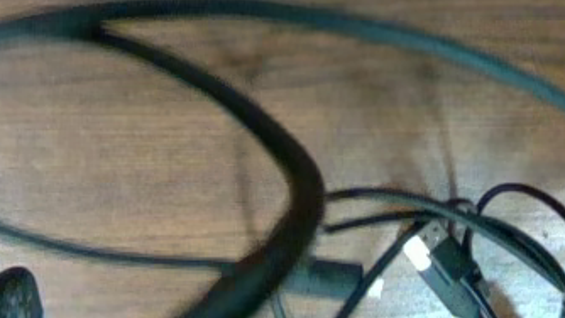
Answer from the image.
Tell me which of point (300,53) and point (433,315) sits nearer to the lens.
point (300,53)
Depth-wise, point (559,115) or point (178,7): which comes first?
point (178,7)
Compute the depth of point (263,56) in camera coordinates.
21.3 centimetres
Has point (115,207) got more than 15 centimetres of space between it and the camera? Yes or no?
yes
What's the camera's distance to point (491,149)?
23.7 centimetres
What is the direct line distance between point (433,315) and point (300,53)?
13.9 centimetres
